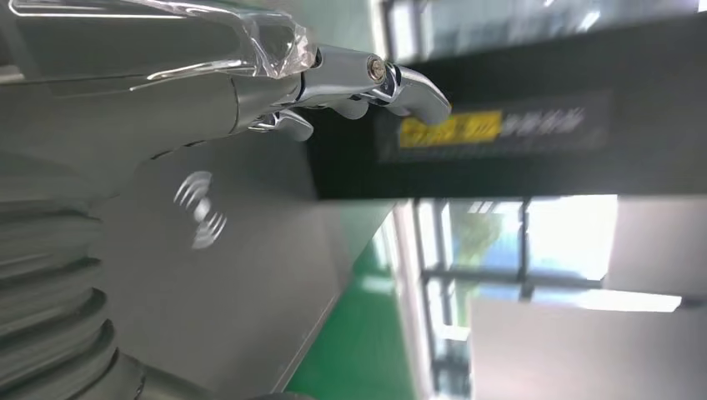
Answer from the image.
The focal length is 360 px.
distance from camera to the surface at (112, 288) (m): 0.217
